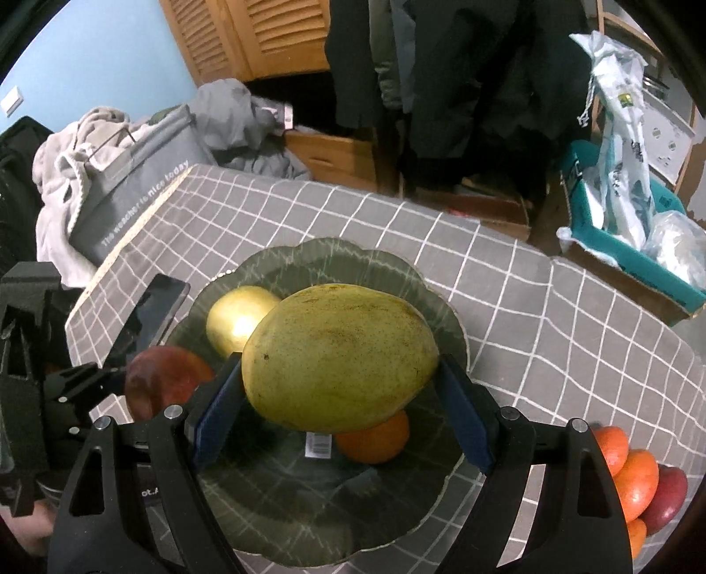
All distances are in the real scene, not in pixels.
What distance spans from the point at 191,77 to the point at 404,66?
93.7 centimetres

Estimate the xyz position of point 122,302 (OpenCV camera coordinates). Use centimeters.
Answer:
(-31.8, 2.4, 30.2)

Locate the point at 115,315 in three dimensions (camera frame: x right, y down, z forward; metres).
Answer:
(-0.327, 0.042, 0.293)

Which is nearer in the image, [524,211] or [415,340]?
[415,340]

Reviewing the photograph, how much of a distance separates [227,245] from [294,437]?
0.24 metres

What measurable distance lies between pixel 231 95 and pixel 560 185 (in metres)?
0.78

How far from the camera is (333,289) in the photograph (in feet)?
0.34

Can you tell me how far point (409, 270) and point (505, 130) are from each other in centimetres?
41.3

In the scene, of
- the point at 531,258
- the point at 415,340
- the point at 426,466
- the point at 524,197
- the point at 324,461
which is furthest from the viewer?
the point at 524,197

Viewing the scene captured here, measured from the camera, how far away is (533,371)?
0.497ft

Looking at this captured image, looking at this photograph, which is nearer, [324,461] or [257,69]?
[324,461]

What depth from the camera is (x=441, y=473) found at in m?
0.14

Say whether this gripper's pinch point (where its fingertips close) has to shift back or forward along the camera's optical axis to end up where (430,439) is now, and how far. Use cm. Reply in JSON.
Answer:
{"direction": "forward", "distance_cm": 2.5}

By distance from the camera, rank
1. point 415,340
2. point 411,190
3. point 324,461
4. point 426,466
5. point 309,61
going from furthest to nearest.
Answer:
point 411,190, point 309,61, point 324,461, point 426,466, point 415,340

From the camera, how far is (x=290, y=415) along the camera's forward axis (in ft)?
0.28

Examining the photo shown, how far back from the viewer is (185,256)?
32.5 cm

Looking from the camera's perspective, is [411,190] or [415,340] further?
[411,190]

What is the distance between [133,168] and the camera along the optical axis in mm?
344

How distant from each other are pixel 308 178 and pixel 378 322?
0.82m

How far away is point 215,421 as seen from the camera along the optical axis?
2.87 inches

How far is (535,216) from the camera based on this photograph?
490 mm

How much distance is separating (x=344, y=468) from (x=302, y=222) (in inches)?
9.61

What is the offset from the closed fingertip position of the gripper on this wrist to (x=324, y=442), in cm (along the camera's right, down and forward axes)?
(-1.4, 7.9, 4.9)

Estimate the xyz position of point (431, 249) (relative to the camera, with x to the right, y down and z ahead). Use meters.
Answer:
(0.080, -0.032, 0.234)

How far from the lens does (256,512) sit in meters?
0.15

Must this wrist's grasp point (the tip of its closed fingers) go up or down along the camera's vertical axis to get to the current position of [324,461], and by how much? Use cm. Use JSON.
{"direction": "down", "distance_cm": 9.2}

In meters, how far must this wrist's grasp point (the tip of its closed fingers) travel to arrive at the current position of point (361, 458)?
0.07
